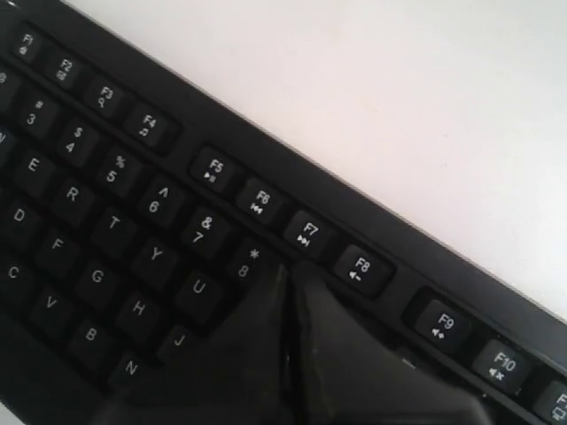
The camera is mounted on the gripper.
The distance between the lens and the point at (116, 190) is sixteen centimetres.
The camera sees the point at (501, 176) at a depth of fifteen centimetres.
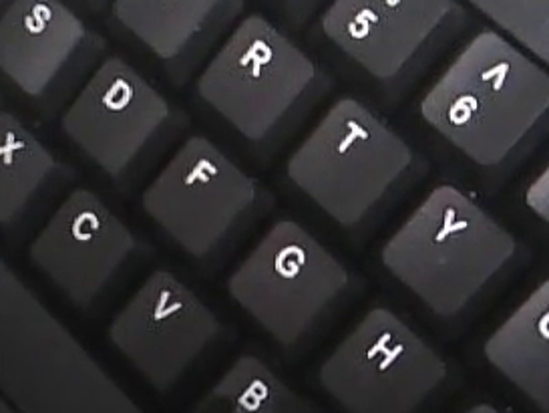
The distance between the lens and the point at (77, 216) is sixteen centimetres.
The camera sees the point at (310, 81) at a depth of fifteen centimetres.
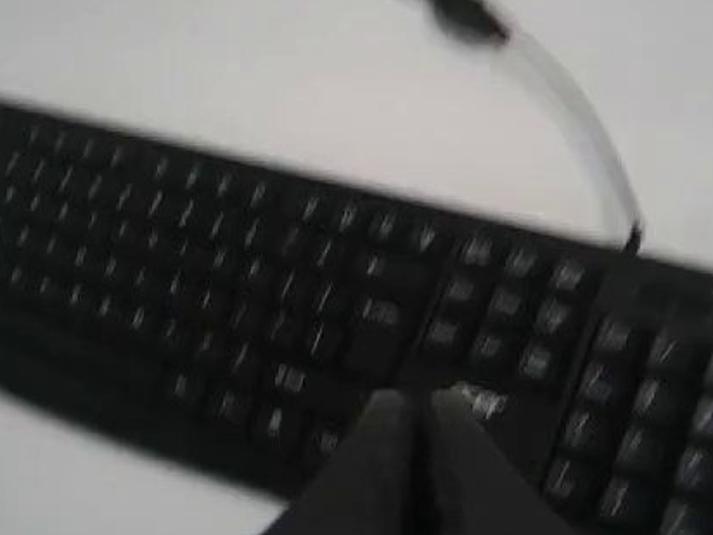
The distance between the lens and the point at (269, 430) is thirty-four centimetres.
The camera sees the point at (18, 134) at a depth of forty-seven centimetres.
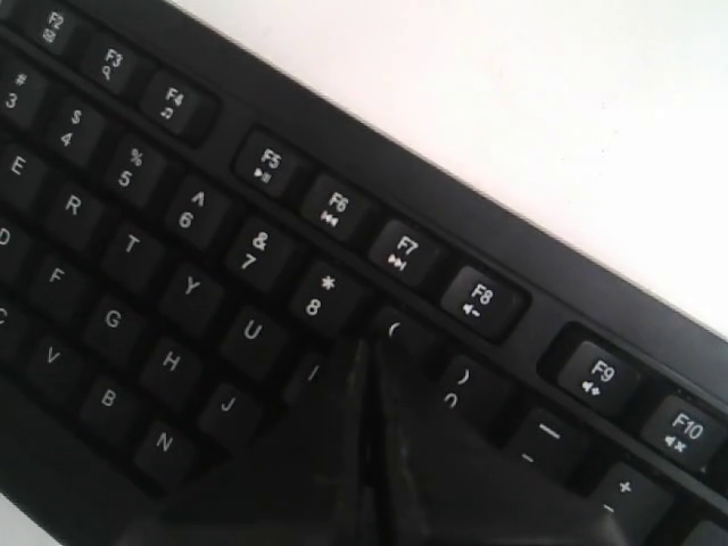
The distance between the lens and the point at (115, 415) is fifteen centimetres.
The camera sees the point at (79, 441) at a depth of fifteen centimetres.
